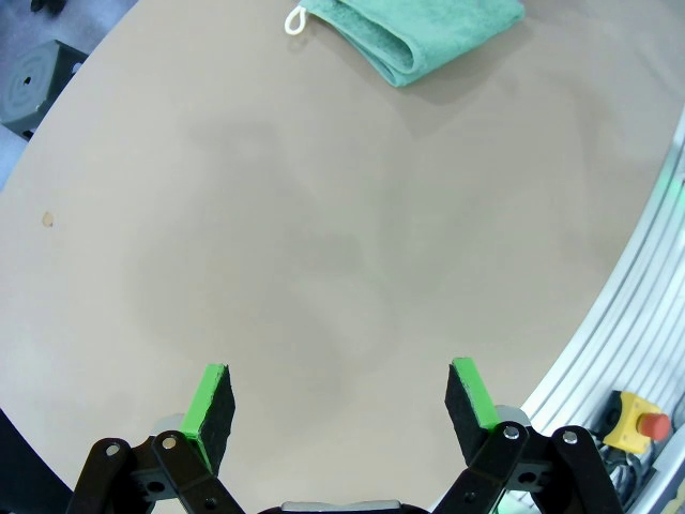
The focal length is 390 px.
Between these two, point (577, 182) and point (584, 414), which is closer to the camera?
point (577, 182)

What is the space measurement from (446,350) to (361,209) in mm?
144

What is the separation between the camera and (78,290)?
332mm

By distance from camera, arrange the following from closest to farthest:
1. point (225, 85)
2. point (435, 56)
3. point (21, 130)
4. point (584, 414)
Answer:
1. point (435, 56)
2. point (225, 85)
3. point (584, 414)
4. point (21, 130)

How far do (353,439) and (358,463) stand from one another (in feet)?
0.08

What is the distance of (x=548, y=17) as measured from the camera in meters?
0.33

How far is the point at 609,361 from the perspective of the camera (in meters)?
0.45

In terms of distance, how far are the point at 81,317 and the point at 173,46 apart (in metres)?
0.29

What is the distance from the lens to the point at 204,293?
33.0 centimetres

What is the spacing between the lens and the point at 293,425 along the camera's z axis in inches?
12.84

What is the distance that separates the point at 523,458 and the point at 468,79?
0.34 meters

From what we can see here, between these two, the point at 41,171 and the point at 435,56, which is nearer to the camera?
the point at 435,56

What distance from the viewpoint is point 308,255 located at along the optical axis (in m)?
0.33

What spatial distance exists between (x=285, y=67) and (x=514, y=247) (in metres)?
0.27

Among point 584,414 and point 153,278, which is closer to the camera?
point 153,278

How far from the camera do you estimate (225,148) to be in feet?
1.09

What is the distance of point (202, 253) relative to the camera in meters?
0.33

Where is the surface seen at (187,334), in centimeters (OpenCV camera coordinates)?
(-13.9, 6.5, 32.9)

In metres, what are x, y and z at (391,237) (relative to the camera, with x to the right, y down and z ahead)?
(0.042, -0.022, 0.328)

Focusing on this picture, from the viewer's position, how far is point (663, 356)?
453 mm

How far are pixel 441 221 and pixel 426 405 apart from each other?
0.16 metres

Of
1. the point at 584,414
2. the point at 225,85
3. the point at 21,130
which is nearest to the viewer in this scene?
the point at 225,85

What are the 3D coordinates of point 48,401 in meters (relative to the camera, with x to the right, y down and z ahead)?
(-0.331, 0.156, 0.330)
